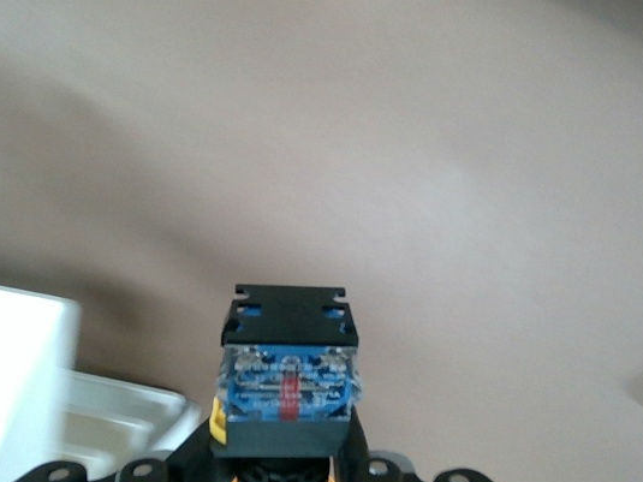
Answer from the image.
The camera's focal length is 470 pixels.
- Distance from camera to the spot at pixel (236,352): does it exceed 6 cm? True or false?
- true
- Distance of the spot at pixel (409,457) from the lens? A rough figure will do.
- 43 cm
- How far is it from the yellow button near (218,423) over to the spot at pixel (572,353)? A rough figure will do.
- 40 cm
